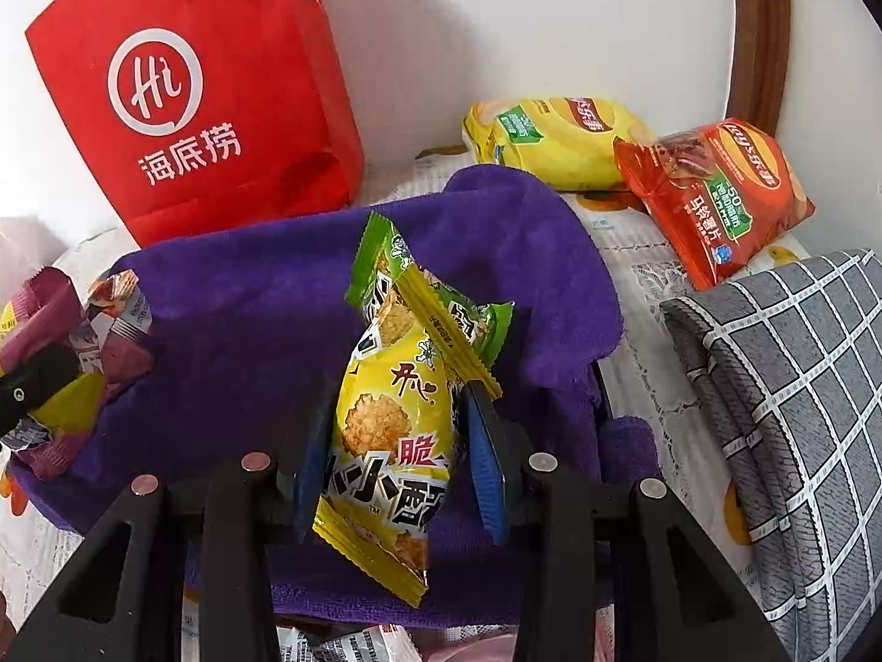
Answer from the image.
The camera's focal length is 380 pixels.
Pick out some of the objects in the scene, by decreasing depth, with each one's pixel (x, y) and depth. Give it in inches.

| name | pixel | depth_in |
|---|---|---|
| yellow chip bag | [567, 143] | 9.7 |
| purple towel | [239, 316] | 8.9 |
| yellow chip bag | [392, 458] | 3.5 |

